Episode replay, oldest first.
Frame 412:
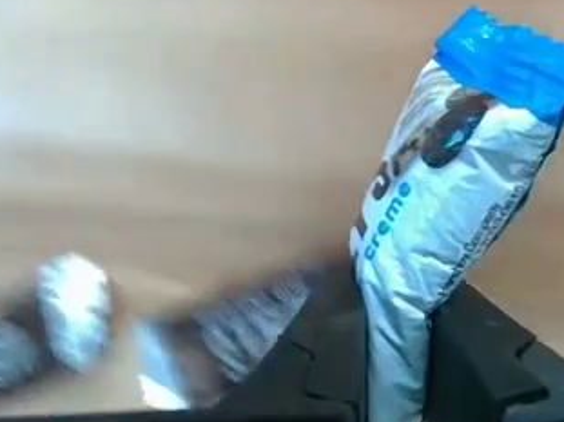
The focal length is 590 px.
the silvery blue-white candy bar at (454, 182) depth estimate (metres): 0.08
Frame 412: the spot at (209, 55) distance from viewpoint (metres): 0.16
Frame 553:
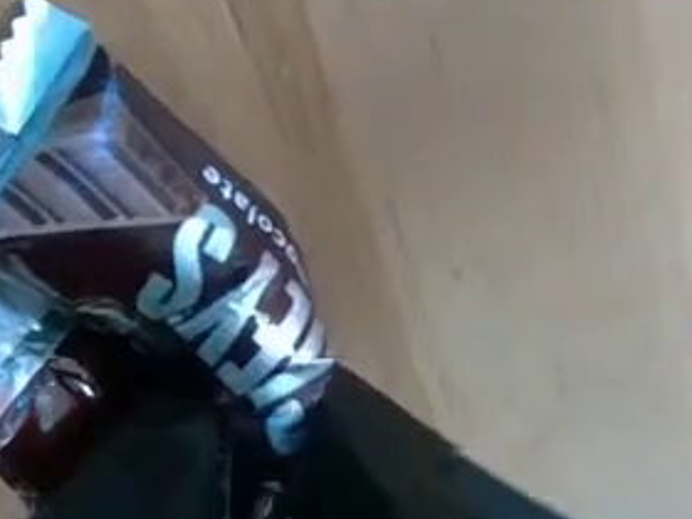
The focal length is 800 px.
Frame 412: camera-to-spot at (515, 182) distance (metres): 0.08
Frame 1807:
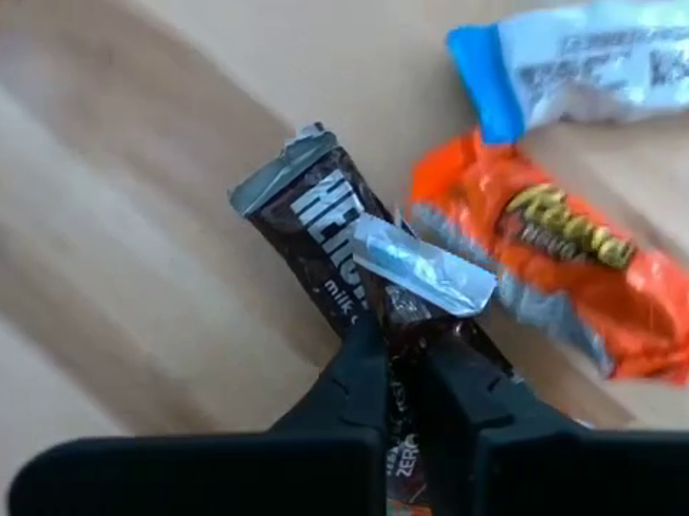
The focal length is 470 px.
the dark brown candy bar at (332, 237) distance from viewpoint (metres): 0.11
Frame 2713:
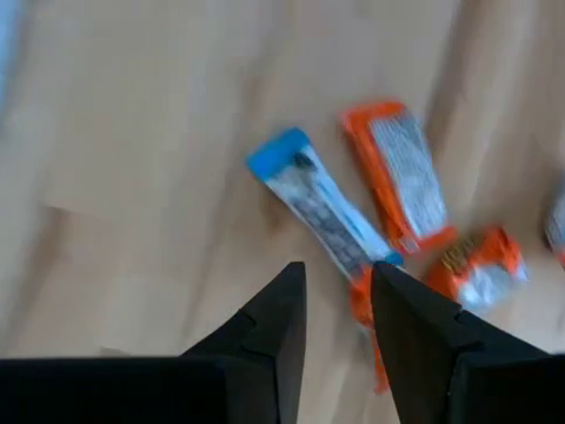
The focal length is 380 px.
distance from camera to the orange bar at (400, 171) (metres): 0.20
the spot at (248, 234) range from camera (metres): 0.21
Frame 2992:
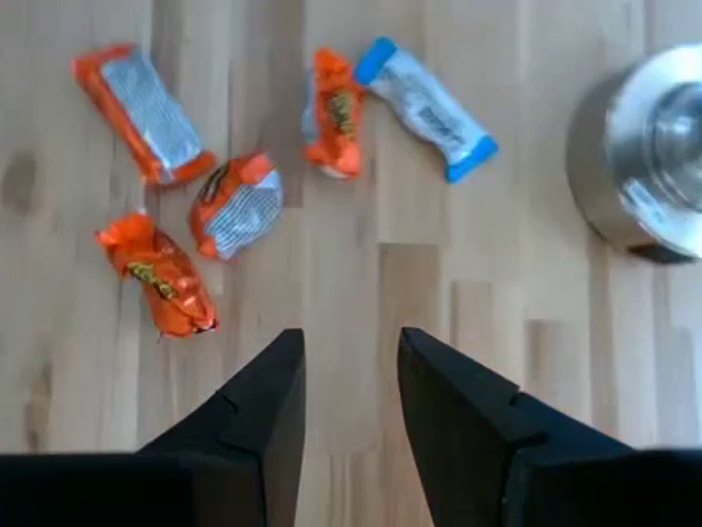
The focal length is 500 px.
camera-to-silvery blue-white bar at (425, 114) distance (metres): 0.29
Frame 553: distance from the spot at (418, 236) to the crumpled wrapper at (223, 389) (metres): 0.04
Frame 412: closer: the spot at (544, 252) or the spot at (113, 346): spot at (544, 252)
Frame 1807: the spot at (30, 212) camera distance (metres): 0.13
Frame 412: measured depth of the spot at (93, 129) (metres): 0.17
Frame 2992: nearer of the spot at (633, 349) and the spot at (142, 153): spot at (142, 153)
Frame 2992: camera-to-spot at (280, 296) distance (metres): 0.28
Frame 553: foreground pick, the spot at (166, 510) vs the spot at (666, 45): spot at (166, 510)
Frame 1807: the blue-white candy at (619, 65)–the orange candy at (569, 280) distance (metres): 0.06
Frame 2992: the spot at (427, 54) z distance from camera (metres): 0.31
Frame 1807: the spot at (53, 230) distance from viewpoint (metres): 0.13
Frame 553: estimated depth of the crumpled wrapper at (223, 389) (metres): 0.08
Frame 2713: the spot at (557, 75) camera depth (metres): 0.22
